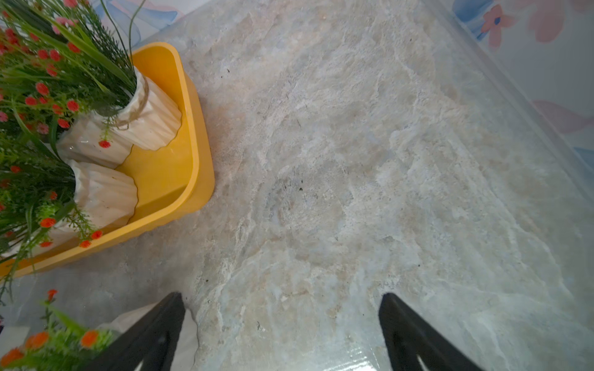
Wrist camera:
Say the move that gets the fingers lined up with the white pot at (149, 120). Use a full sentence.
Relative to where the gripper currently aims, the white pot at (149, 120) lies 204 mm to the left and 30 mm up.
if the hand moves 200 mm straight ahead, does it still fall short of the white pot at (149, 120)
True or false?
true
How deep is the yellow box at (172, 173) relative to the fingertips, in the gripper's pointing direction? Use a full sentence.
The axial distance from the jaws to the yellow box at (172, 173) is 257 mm.
How far to the side of the end effector does the yellow box at (172, 173) lie? Use a full sentence.
Taken left-right from the claw, the yellow box at (172, 173) is located 190 mm to the left.
